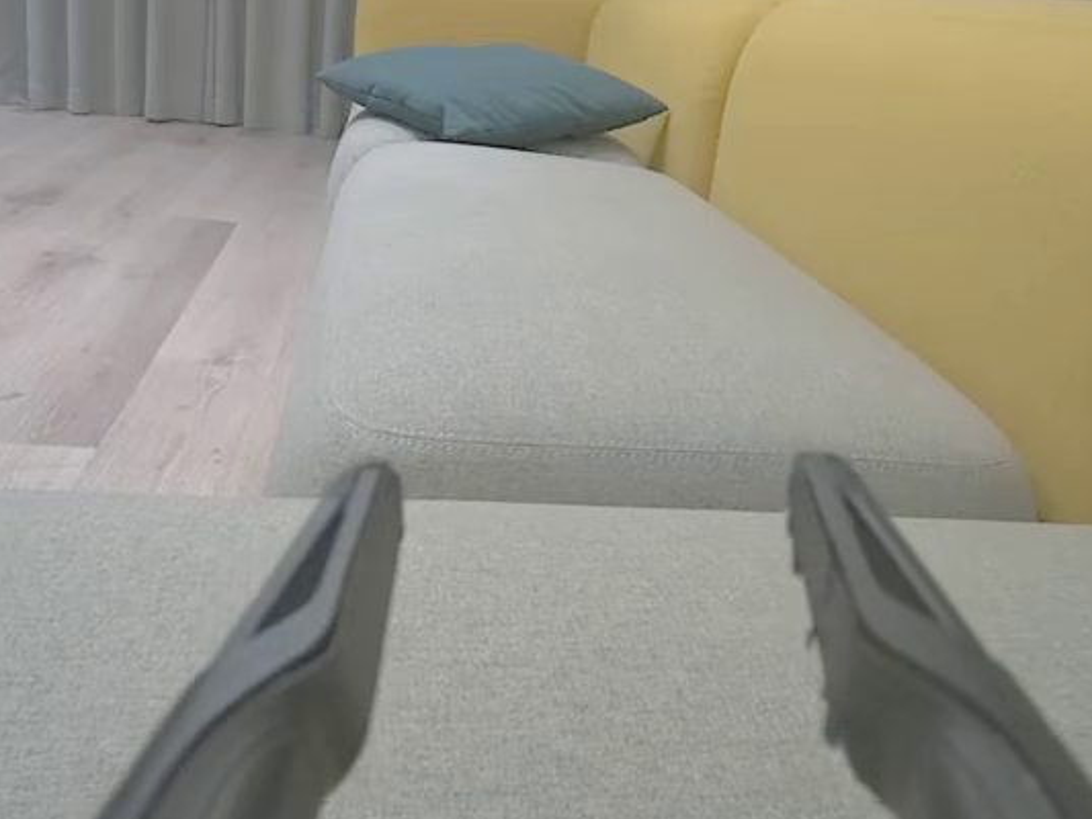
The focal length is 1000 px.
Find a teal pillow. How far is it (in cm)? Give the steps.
Position in the image: (474, 95)
Edges: (341, 95), (650, 95)
Size in pixels = 650 - 341 = 309 px
Real size ≈ 57.0 cm
Depth = focal length · real size / size in pixels = 1000 · 57.0 / 309 = 184.5 cm
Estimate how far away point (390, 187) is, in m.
1.253
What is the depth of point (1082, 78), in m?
0.830
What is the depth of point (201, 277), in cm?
194.5
